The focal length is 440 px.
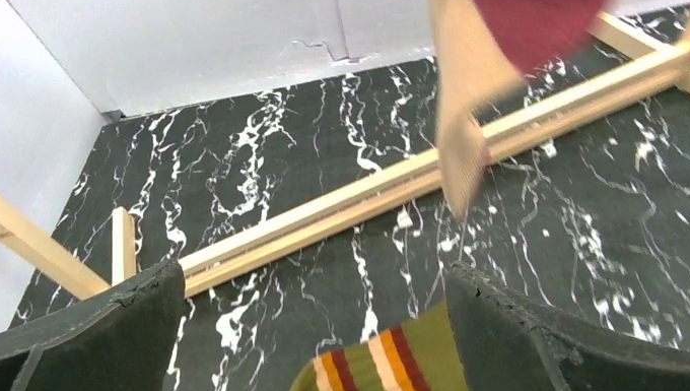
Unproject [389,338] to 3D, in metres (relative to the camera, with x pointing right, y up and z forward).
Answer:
(0.033, -0.108, 0.329)

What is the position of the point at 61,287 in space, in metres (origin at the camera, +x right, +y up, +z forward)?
(-0.308, -0.100, 0.452)

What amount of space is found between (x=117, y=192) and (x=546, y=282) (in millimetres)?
488

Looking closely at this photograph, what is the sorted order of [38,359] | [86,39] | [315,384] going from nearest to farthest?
[38,359], [315,384], [86,39]

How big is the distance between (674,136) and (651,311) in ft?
0.607

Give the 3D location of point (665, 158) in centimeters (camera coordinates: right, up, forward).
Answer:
(28.4, 3.2, 40.4)

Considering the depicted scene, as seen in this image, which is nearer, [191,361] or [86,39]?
[191,361]

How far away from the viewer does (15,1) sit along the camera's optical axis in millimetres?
541

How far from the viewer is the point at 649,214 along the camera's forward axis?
0.372m

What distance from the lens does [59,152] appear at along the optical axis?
0.575 meters

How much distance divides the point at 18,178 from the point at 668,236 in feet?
2.196

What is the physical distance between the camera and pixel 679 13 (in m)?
0.527

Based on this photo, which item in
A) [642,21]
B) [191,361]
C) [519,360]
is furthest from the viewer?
[642,21]

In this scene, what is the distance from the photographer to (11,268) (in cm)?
46.5

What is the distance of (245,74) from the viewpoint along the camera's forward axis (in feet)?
2.016

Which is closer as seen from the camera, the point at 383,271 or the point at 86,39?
the point at 383,271

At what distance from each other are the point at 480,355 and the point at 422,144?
0.376 meters

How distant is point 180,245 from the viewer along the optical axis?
457mm

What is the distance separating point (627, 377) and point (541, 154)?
407 millimetres

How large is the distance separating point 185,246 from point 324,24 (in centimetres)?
32.8

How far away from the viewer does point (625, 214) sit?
1.234 feet

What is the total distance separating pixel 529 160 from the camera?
0.434m

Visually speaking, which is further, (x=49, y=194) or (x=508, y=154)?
(x=49, y=194)
